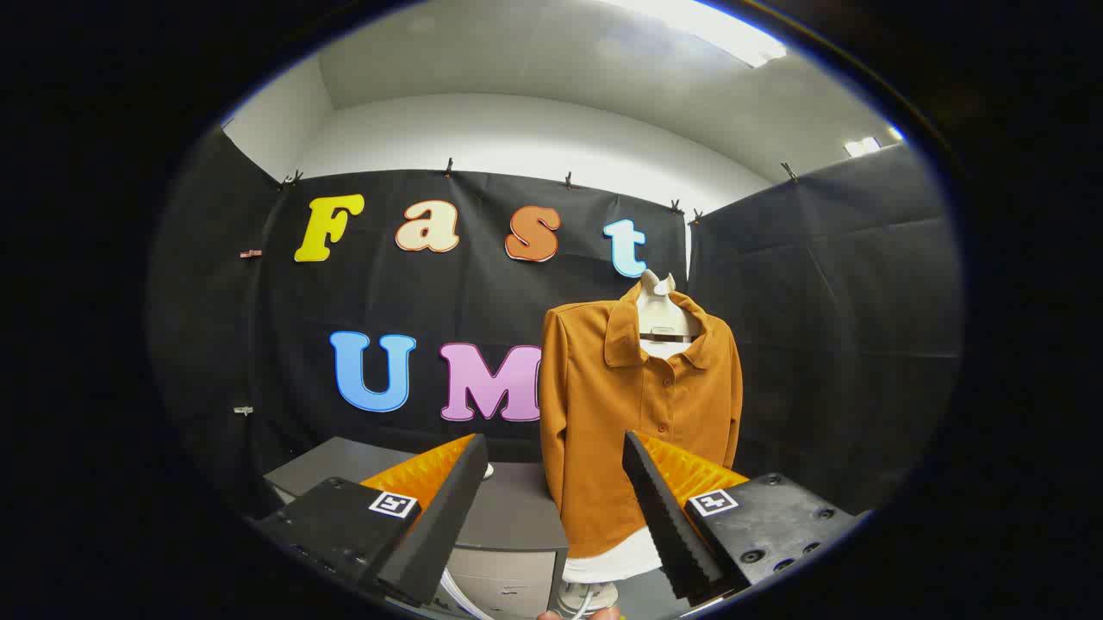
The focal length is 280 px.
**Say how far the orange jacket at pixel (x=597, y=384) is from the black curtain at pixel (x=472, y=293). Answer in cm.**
around 63.4cm

